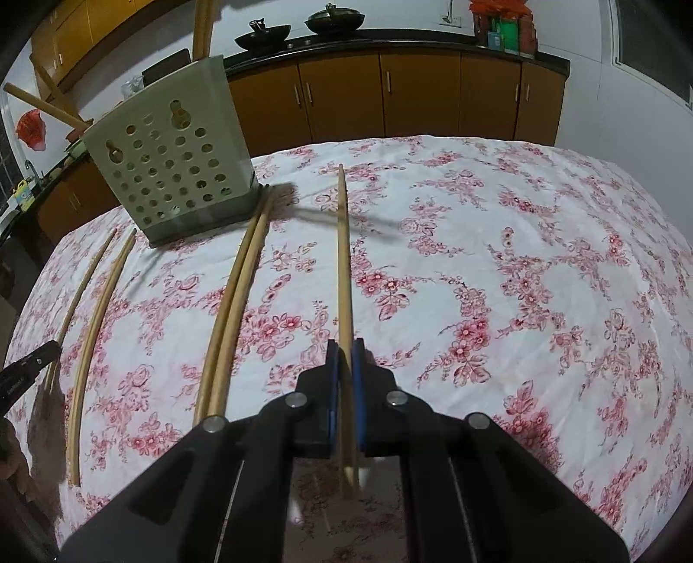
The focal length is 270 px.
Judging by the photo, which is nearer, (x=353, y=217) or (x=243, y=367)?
(x=243, y=367)

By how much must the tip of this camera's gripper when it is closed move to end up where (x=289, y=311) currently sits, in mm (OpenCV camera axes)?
(-34, -19, 24)

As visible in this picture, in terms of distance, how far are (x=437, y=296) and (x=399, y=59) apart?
4.290ft

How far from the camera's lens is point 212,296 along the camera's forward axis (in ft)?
0.552

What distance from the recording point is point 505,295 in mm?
142

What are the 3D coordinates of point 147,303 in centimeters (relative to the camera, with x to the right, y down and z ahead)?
(-15.9, 1.7, 17.2)

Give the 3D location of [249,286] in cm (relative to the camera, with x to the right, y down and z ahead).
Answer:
(-6.3, 0.2, 17.0)

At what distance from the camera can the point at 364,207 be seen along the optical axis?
21.1cm

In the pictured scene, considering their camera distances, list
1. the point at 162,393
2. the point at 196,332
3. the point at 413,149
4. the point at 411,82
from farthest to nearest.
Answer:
1. the point at 411,82
2. the point at 413,149
3. the point at 196,332
4. the point at 162,393

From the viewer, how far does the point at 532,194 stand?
20.9cm

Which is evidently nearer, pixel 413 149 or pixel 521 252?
pixel 521 252

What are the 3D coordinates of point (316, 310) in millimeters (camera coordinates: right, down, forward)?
(-16, 16, 152)

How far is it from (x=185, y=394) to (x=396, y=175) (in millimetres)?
249

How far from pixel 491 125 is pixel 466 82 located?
1.007ft

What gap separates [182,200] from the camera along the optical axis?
0.193 meters

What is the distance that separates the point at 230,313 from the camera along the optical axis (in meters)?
0.151

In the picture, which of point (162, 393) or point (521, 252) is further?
point (521, 252)

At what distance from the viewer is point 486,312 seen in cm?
13.7

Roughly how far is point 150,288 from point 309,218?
0.151m

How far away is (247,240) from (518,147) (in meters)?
0.370

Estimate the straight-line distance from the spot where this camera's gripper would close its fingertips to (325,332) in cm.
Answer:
2.0

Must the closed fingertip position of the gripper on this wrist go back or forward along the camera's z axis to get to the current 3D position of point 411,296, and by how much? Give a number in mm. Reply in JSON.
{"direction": "forward", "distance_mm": 22}

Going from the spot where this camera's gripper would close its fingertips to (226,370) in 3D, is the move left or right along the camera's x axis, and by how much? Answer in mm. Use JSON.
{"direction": "left", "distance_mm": 66}

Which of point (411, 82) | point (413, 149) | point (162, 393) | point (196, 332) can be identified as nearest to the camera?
point (162, 393)

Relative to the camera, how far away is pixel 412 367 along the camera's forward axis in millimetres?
124

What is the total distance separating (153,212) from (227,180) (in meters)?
0.083

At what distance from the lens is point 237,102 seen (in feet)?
3.332
